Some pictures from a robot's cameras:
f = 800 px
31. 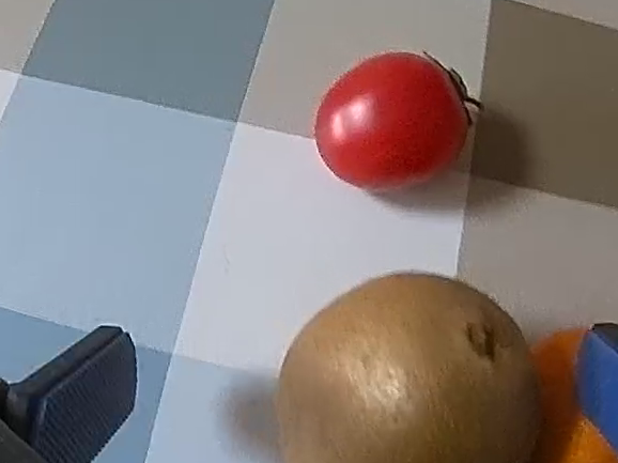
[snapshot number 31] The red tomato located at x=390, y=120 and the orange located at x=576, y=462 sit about 8.9 centimetres from each other.
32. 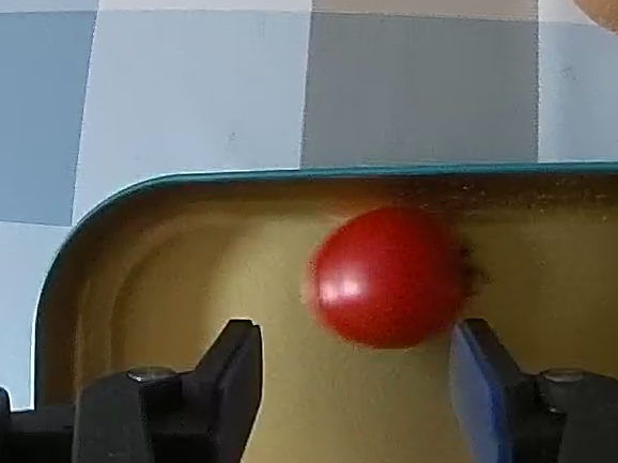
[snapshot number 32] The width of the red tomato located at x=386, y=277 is 3.9 centimetres.
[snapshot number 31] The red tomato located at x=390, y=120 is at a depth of 18.9 centimetres.
